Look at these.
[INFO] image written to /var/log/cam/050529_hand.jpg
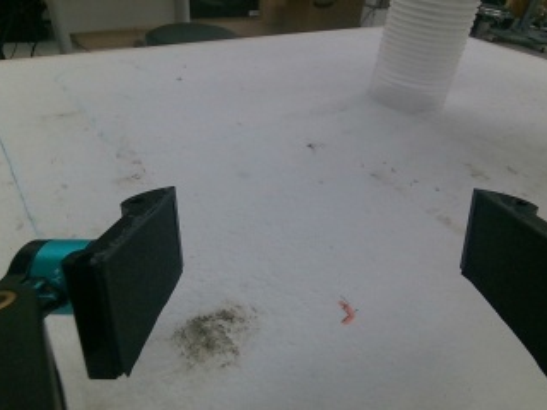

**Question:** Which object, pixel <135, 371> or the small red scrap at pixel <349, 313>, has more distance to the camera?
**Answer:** small red scrap at pixel <349, 313>

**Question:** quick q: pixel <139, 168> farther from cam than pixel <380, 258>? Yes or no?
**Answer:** yes

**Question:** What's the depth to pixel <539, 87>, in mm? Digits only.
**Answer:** 421

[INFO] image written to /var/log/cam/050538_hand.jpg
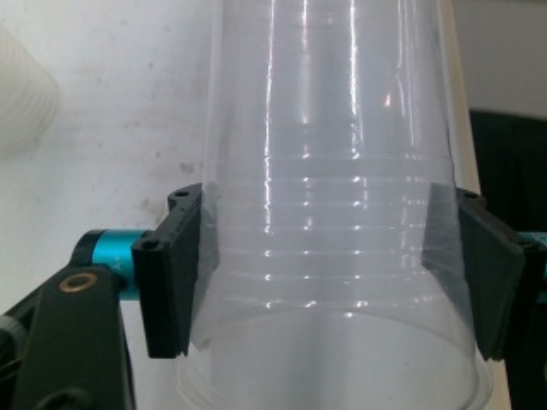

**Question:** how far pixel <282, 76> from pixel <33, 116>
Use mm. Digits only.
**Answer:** 200

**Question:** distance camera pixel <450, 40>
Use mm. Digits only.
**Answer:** 245

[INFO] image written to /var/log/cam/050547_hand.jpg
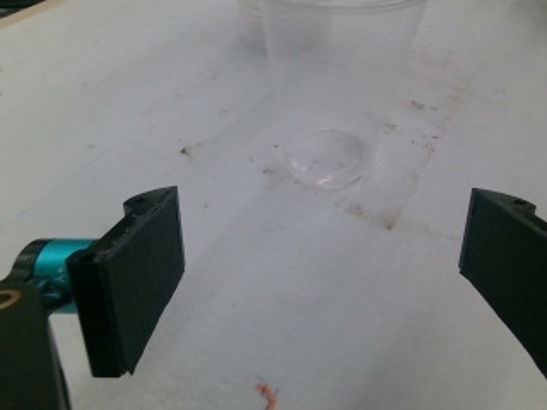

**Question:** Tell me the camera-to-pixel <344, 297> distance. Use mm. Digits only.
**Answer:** 154

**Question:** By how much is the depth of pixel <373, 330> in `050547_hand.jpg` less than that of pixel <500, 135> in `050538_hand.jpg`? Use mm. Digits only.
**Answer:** 193

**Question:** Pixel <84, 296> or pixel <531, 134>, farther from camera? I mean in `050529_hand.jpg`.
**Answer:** pixel <531, 134>

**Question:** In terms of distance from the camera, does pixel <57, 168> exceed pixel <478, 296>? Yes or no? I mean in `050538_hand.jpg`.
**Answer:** yes

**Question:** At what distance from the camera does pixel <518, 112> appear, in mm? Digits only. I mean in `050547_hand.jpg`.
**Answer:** 225

